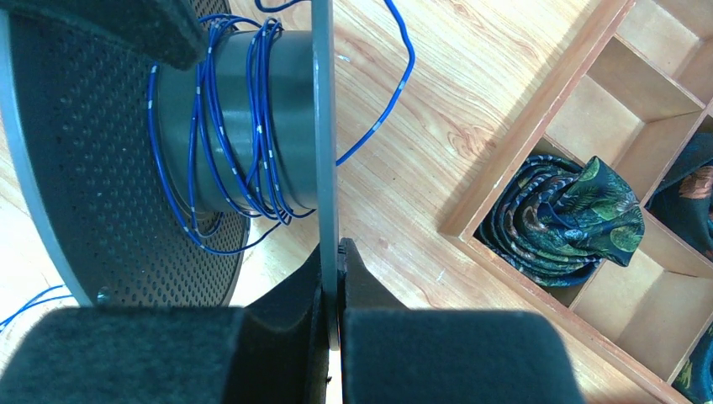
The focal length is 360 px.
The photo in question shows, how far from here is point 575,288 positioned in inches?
9.36

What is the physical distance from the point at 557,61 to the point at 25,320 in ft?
1.454

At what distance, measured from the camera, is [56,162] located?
0.083m

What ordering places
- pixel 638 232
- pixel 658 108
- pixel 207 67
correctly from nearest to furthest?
pixel 207 67
pixel 638 232
pixel 658 108

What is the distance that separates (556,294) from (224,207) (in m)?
0.222

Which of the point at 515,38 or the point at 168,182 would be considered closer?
the point at 168,182

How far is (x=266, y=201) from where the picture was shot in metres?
0.144

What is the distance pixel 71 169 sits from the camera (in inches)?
3.44

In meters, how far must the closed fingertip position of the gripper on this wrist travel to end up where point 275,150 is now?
0.047

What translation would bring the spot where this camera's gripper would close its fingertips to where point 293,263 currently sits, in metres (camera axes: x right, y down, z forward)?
(-0.038, 0.028, 0.121)

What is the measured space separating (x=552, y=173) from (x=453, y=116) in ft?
0.281

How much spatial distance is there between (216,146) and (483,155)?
215 millimetres

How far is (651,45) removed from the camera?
0.949 feet

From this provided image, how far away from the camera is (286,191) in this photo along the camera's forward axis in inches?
5.55

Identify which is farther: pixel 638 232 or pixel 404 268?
pixel 404 268

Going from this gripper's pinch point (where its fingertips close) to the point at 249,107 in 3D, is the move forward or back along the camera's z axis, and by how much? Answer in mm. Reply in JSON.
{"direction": "back", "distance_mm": 23}

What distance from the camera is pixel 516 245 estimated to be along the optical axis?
9.18 inches

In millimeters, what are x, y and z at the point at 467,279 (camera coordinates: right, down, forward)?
(88, 62, 279)

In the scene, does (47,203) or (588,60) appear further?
(588,60)

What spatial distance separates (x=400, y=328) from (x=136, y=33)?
0.080 metres

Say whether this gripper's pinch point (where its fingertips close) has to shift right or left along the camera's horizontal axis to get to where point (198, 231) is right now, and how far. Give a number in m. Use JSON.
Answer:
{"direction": "left", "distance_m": 0.058}

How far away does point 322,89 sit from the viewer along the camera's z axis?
7.6 cm

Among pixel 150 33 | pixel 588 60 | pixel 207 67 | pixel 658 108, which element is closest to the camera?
pixel 150 33

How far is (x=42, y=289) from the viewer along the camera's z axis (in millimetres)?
256

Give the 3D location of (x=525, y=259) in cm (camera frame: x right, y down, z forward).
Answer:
(11.3, 3.9, 23.6)

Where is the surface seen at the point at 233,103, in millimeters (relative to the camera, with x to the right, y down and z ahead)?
(-42, -34, 127)
